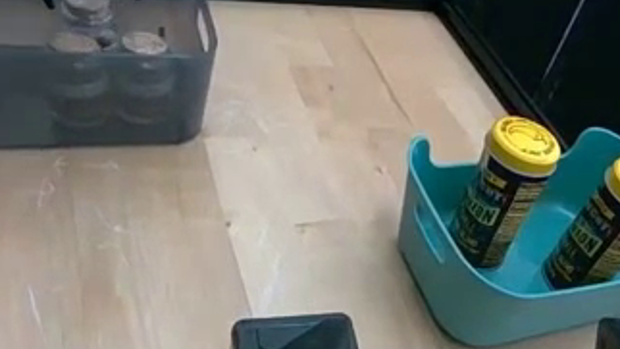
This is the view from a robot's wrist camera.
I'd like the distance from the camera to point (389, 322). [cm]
40.3 cm
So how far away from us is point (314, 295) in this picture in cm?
41.1 cm
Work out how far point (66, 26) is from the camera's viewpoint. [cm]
54.5 cm
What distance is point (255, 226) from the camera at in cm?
45.0 cm
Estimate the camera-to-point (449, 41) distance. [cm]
70.1 cm
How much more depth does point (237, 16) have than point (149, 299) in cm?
26.5 cm
